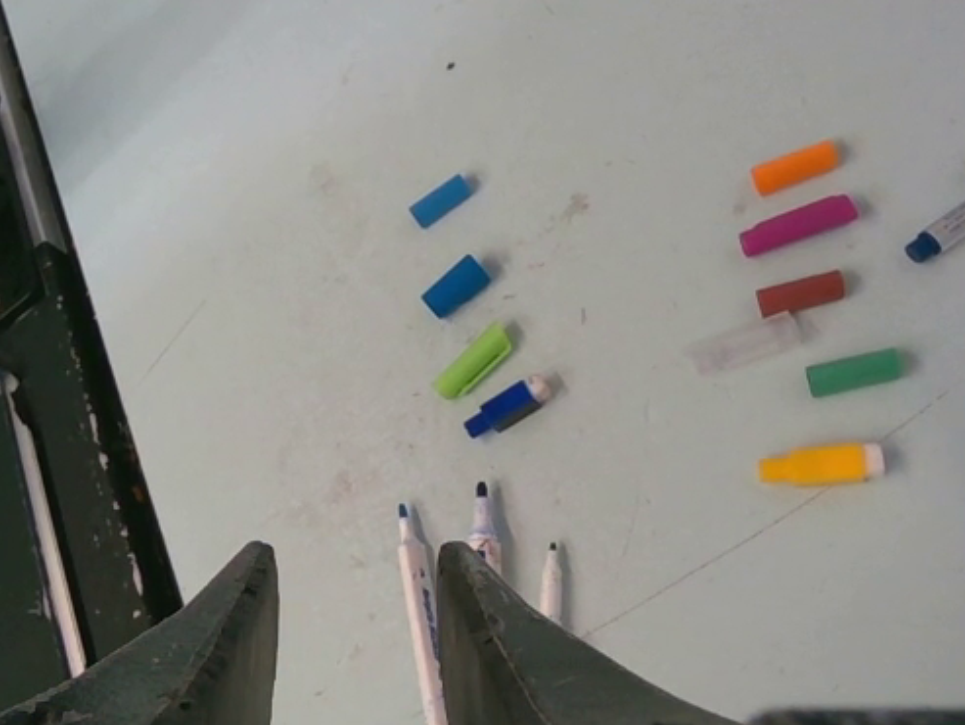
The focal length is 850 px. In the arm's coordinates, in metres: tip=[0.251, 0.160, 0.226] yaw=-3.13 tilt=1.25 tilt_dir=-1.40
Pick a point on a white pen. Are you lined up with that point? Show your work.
White pen: pixel (412, 551)
Spot straight below the gripper: (606, 661)
Error right in the image: about -0.078 m
Error up in the image: about 0.051 m
Image right, in the arm's axes = (cos(yaw), sin(yaw)) = (cos(-3.13), sin(-3.13)) = (-1.000, -0.012)
Image up, in the arm's axes = (-sin(yaw), cos(yaw)) = (0.012, -1.000)
Move = error right * image right + error up * image up = -0.078 * (-1.000, -0.012) + 0.051 * (0.012, -1.000) = (0.079, -0.050) m
Goal = tip + move = (0.251, 0.160) + (0.079, -0.050) = (0.330, 0.110) m
Distance to move = sqrt(0.079^2 + (-0.050)^2) = 0.093 m
Lined up (within 0.02 m)? 0.093 >= 0.02, so no
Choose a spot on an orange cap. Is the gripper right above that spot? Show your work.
Orange cap: pixel (799, 165)
Spot straight below the gripper: (606, 661)
Error right in the image: about 0.101 m
Error up in the image: about 0.191 m
Image right, in the arm's axes = (cos(yaw), sin(yaw)) = (cos(-3.13), sin(-3.13)) = (-1.000, -0.012)
Image up, in the arm's axes = (-sin(yaw), cos(yaw)) = (0.012, -1.000)
Move = error right * image right + error up * image up = 0.101 * (-1.000, -0.012) + 0.191 * (0.012, -1.000) = (-0.099, -0.192) m
Goal = tip + move = (0.251, 0.160) + (-0.099, -0.192) = (0.152, -0.032) m
Distance to move = sqrt((-0.099)^2 + (-0.192)^2) = 0.216 m
Lined up (within 0.02 m)? 0.216 >= 0.02, so no
